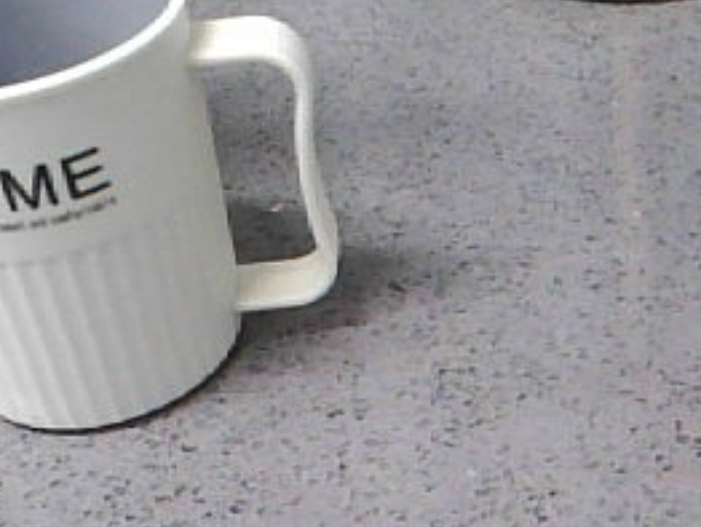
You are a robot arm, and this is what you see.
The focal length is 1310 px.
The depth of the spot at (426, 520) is 29.4 cm.
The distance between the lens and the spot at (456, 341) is 34.3 cm.
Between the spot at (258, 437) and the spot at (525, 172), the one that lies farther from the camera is the spot at (525, 172).
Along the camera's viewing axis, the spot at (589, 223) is 37.8 cm out.
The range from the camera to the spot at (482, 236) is 37.9 cm.
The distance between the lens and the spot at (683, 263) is 35.9 cm.
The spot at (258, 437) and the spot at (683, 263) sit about 12.7 cm from each other.
